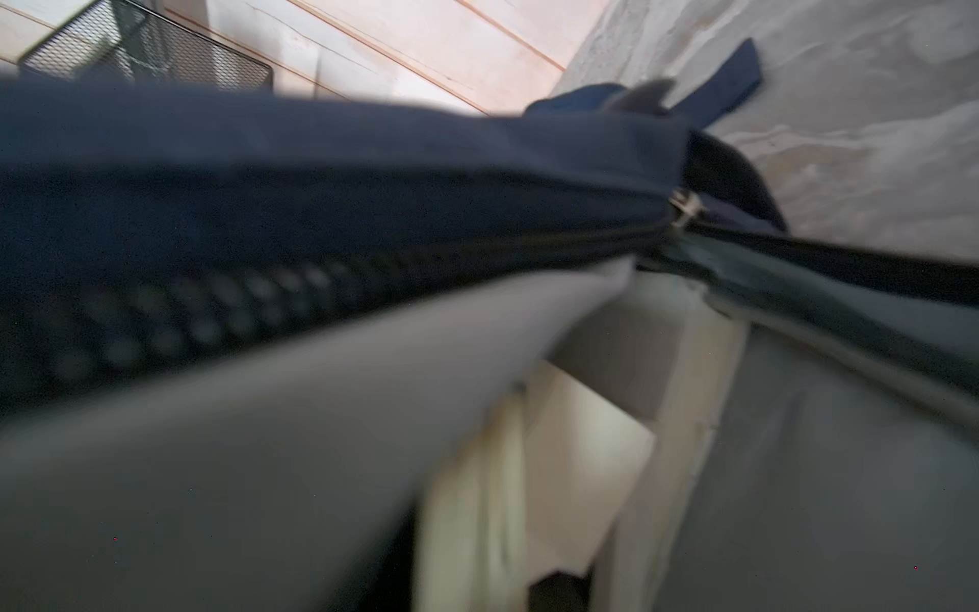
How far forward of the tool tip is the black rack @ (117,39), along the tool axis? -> Around 288 mm to go.
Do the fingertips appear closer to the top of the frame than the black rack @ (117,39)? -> No.
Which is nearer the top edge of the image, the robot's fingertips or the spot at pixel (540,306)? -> The spot at pixel (540,306) is nearer the top of the image than the robot's fingertips.
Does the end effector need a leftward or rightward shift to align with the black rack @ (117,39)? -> From what I can see, left.
